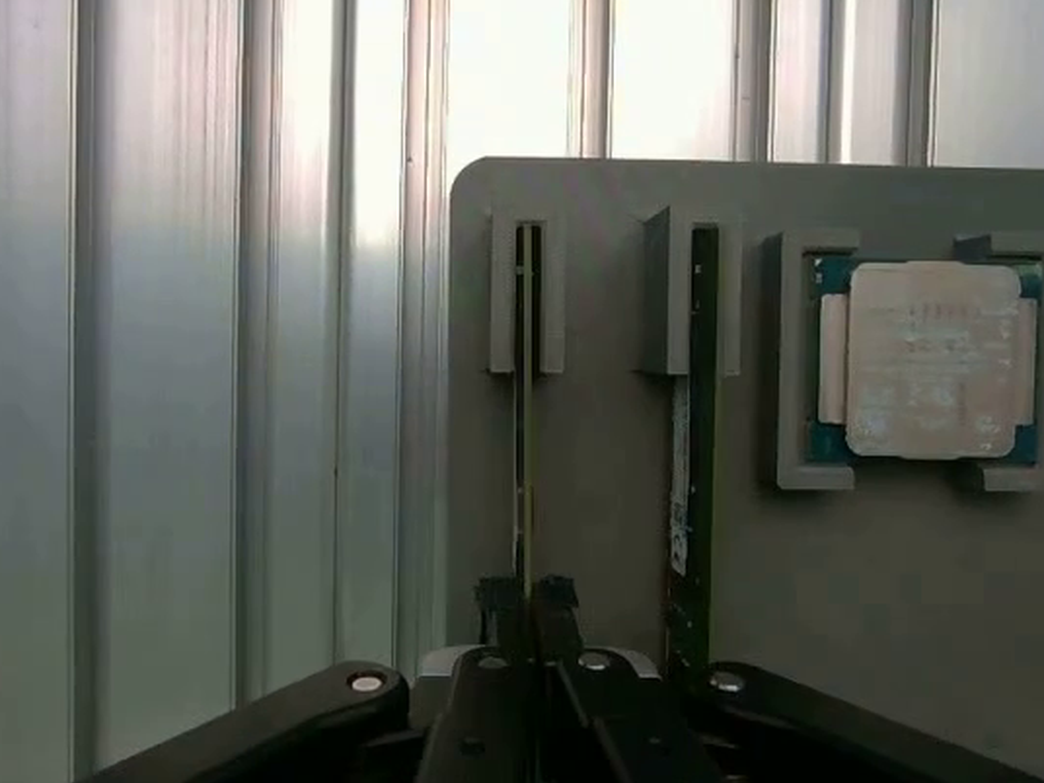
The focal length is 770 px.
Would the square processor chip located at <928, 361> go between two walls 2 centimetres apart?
no
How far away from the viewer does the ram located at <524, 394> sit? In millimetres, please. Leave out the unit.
158
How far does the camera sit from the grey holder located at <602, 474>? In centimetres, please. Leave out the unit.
17.7
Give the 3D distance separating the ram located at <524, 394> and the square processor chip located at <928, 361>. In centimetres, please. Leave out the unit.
8.9
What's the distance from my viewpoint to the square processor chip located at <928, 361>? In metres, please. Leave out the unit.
0.166
